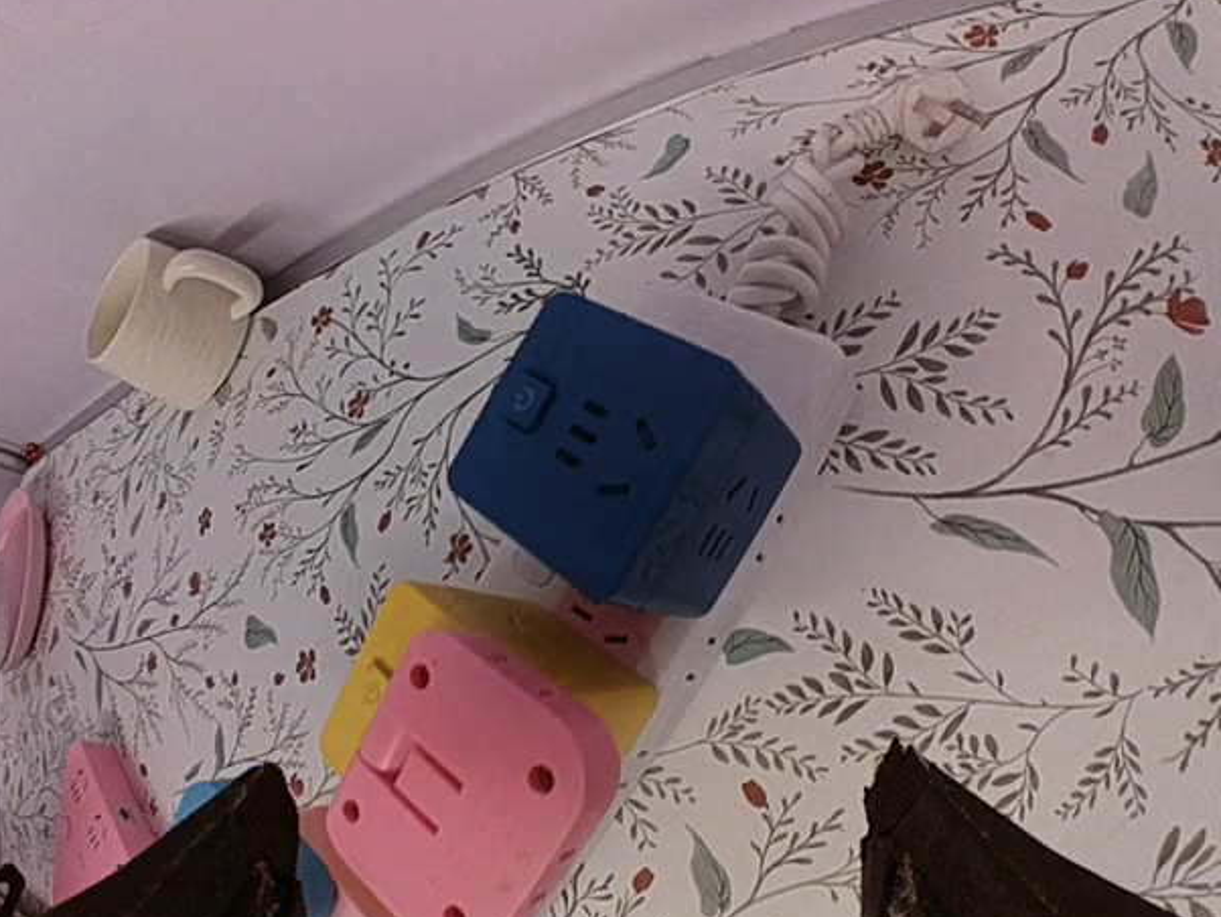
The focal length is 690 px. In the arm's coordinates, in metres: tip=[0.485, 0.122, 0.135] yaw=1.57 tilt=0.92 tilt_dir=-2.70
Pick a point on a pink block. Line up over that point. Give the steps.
Pink block: pixel (479, 784)
Going straight down, the gripper lands at: (782, 743)
Offset right in the picture: about -0.035 m
Offset up in the picture: about -0.001 m
Picture right, in the arm's axes = (cos(yaw), sin(yaw)) = (cos(1.57), sin(1.57)) = (0.001, 1.000)
Picture up, in the arm's axes = (-sin(yaw), cos(yaw)) = (-1.000, 0.001)
Move = offset right * picture right + offset up * picture up = -0.035 * (0.001, 1.000) + (-0.001) * (-1.000, 0.001) = (0.001, -0.035) m
Target = tip + move = (0.485, 0.122) + (0.001, -0.035) = (0.486, 0.087) m
Distance to move = sqrt(0.001^2 + (-0.035)^2) = 0.035 m
Lined up to begin with (within 0.02 m)? 0.035 >= 0.02, so no
